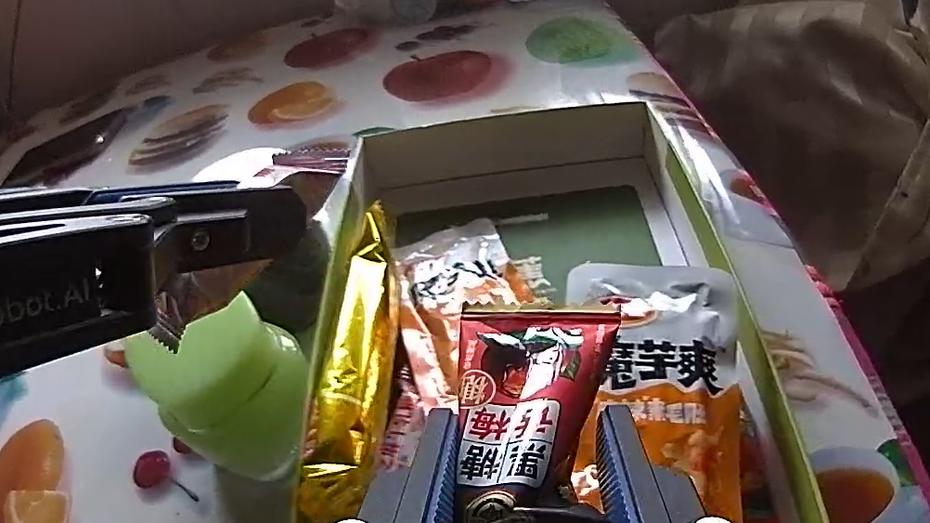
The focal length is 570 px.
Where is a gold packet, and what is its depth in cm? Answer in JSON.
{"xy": [347, 421], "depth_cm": 15.9}
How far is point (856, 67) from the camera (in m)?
0.471
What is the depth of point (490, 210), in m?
0.277
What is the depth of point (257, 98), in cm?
41.9
